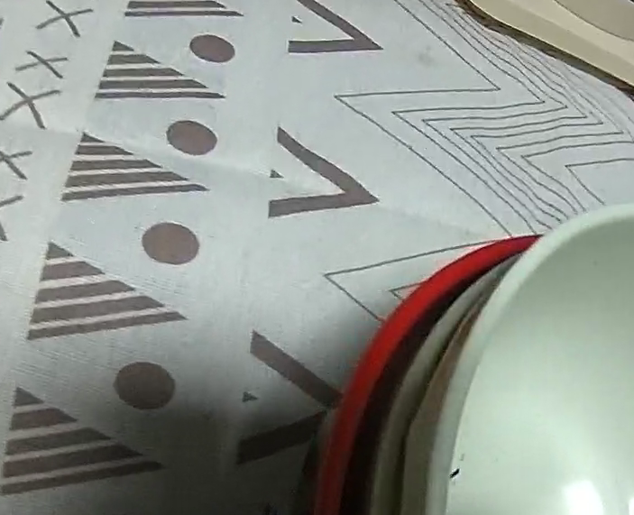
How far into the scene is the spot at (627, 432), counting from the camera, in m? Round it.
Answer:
0.19
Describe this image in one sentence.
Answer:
A stack of round bowls or plates, with a pale one on top and a red rim below, sits at the lower right on a white cloth printed with brown geometric shapes.
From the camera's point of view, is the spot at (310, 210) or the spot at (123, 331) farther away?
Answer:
spot at (310, 210)
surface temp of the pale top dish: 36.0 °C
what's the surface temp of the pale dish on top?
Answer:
36.0 °C
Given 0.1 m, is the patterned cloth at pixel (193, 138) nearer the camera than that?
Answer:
no
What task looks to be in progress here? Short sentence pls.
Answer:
Possibly handling or stacking dishes, but a single frame doesn't confirm it.
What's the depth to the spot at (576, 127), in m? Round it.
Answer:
0.32
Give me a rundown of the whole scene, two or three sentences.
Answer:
A light cloth with brown striped triangles, dots, crosses and zigzag lines covers most of the view. Nested round dishes, one with a red rim and a glossy pale one on top, are at the lower right. Part of a cream-colored object shows at the top right corner.
